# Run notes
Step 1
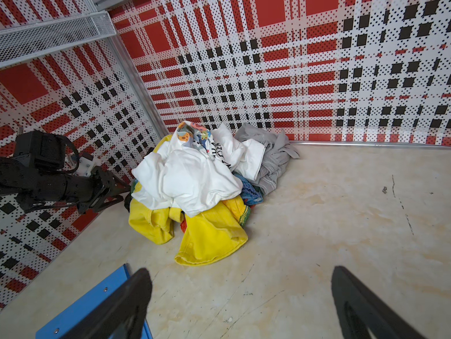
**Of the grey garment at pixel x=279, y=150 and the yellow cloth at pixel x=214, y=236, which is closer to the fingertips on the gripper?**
The yellow cloth.

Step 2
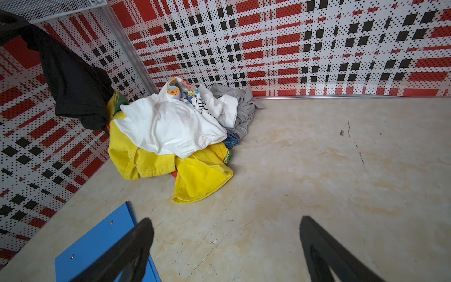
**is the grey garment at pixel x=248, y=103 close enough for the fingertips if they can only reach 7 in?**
No.

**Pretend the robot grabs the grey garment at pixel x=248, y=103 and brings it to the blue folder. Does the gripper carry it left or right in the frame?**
Left.

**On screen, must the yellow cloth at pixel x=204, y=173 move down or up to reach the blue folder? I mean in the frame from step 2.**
Down.

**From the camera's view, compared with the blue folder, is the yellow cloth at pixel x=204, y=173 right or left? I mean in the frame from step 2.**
Right.

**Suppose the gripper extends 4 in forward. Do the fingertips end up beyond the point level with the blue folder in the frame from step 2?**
No.

